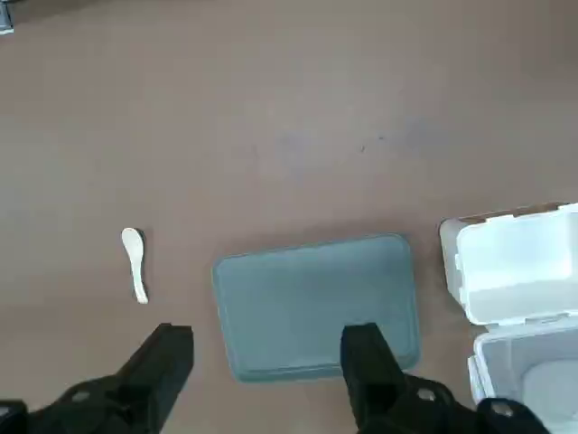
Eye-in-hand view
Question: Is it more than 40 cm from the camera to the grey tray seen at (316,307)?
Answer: Yes

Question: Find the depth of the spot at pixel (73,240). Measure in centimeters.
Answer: Somewhere near 66.0 cm.

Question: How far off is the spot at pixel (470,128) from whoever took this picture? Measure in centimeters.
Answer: Close to 56.4 cm.

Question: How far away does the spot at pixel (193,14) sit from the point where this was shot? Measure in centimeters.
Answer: The depth is 58.0 cm.

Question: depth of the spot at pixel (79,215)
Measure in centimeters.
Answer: Close to 65.2 cm.

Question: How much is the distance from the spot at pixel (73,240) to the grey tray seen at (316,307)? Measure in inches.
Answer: I get 18.7 in.

